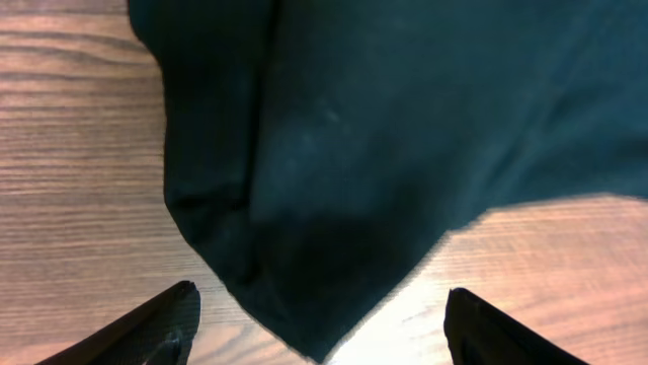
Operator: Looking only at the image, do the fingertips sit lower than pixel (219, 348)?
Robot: no
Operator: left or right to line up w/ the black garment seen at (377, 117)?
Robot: right
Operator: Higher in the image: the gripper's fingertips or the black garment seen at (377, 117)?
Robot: the black garment seen at (377, 117)
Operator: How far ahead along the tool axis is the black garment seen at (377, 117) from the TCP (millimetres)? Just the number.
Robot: 41
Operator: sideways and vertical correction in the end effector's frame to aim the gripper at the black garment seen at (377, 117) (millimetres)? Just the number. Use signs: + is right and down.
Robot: (19, -43)
